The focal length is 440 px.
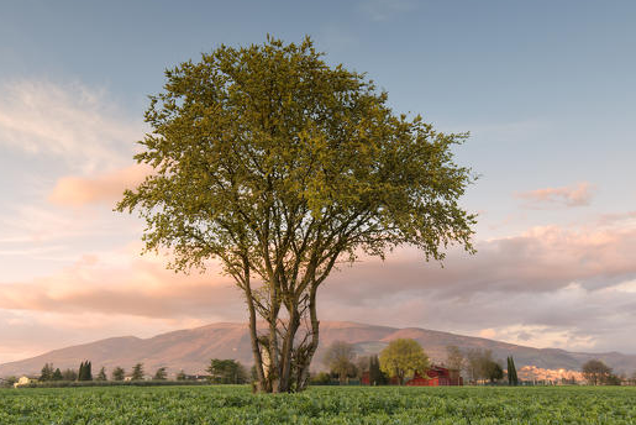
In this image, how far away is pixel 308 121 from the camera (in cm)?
2496

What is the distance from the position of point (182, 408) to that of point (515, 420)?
348 inches

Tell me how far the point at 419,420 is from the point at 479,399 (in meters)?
6.88

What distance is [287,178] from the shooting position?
2271 centimetres

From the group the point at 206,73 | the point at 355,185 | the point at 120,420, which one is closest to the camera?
the point at 120,420

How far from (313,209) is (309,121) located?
589cm

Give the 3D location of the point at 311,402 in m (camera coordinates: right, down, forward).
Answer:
(-0.19, 5.67, 13.10)

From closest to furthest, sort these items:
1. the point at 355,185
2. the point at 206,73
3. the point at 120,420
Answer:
the point at 120,420
the point at 355,185
the point at 206,73

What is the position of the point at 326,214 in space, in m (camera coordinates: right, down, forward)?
(0.50, 0.09, 25.55)

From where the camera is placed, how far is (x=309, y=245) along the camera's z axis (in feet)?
89.0

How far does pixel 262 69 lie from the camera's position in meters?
24.6

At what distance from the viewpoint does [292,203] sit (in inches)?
986

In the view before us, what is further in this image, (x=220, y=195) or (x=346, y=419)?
(x=220, y=195)

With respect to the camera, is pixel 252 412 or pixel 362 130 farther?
pixel 362 130

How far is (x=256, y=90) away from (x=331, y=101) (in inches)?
172

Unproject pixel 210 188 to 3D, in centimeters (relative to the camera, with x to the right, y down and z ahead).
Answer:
(-605, -138, 2475)

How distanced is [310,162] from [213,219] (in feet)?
20.9

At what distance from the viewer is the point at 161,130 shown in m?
26.0

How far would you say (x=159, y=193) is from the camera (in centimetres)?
2393

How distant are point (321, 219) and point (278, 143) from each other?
16.5ft

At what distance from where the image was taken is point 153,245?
24.6m

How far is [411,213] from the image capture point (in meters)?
24.1

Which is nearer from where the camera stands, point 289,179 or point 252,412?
point 252,412
